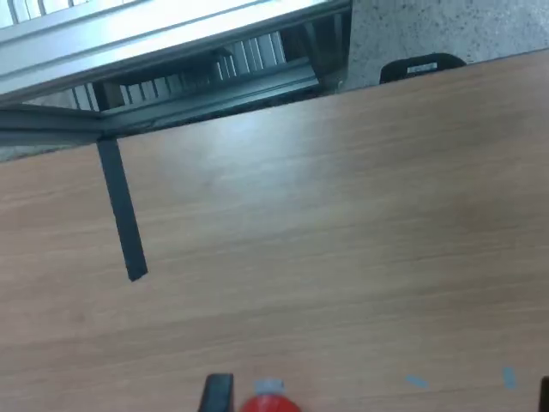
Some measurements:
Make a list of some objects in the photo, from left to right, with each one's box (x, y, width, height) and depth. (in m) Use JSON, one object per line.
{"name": "metal frame", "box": [0, 0, 351, 106], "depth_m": 0.518}
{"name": "metal frame", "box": [0, 58, 319, 87], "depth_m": 0.861}
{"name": "black tape strip", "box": [97, 139, 51, 143], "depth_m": 0.575}
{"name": "blue tape piece", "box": [255, 379, 30, 16], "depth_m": 0.586}
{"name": "black plastic object", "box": [380, 53, 87, 31], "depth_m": 1.118}
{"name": "blue tape piece", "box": [406, 375, 22, 14], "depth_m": 0.563}
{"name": "blue tape piece", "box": [503, 367, 13, 23], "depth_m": 0.549}

